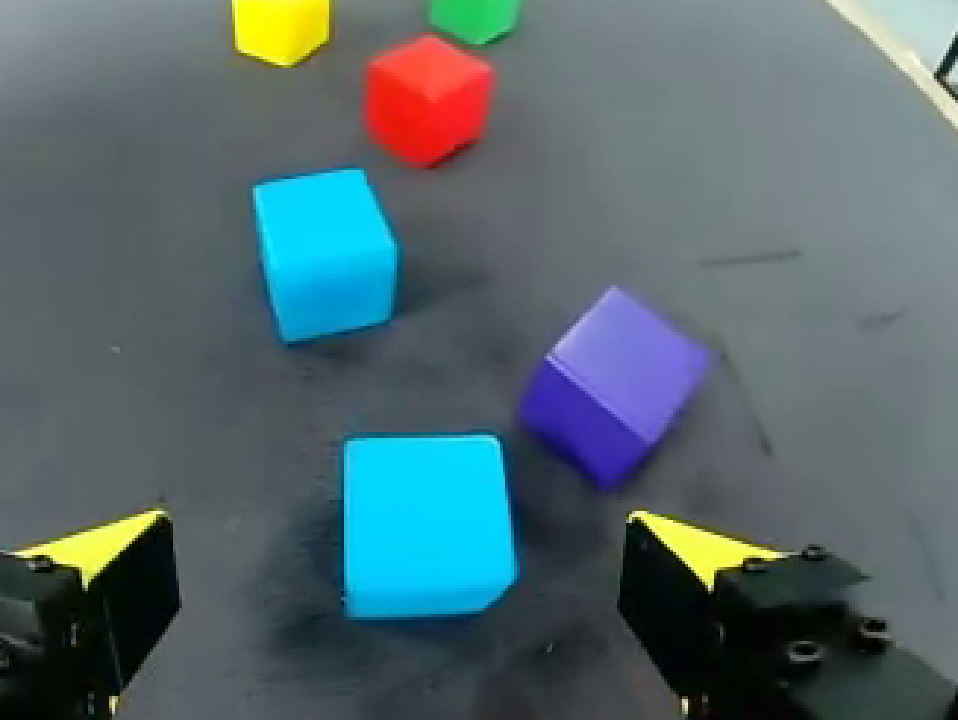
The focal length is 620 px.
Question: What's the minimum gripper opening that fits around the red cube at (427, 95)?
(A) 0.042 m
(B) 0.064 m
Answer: (A) 0.042 m

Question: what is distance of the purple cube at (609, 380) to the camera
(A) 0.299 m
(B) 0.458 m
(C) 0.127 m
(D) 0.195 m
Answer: (C) 0.127 m

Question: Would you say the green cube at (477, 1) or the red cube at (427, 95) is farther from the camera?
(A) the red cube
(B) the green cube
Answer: (B) the green cube

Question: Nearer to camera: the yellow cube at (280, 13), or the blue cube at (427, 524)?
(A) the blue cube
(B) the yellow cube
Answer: (A) the blue cube

